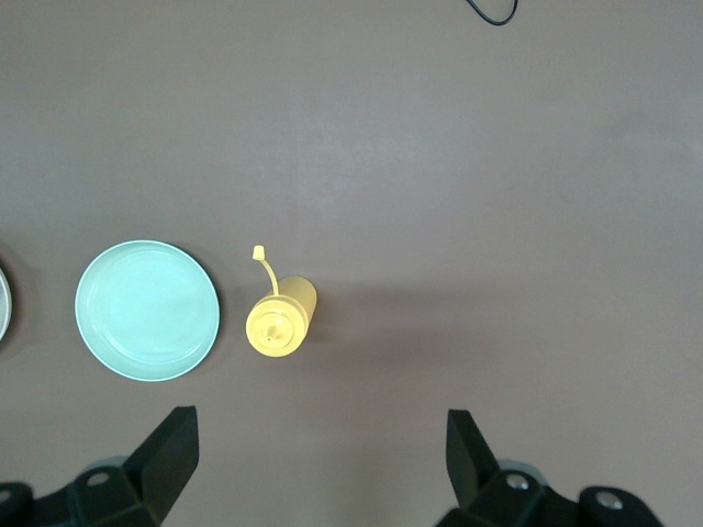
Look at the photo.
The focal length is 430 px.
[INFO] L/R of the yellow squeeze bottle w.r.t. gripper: left
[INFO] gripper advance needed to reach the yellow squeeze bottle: 11 inches
